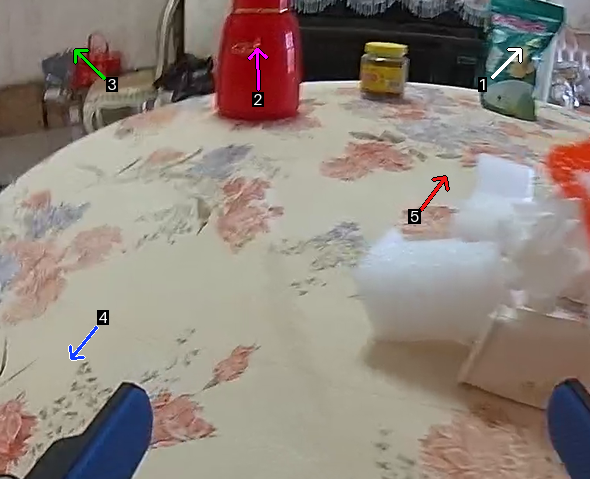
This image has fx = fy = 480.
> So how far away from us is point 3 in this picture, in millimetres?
3512 millimetres
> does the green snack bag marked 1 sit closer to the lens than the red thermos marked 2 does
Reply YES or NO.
NO
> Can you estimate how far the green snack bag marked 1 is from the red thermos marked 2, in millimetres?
497 millimetres
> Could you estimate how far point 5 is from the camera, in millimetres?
527 millimetres
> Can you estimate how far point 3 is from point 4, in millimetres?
4043 millimetres
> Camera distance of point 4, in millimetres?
261 millimetres
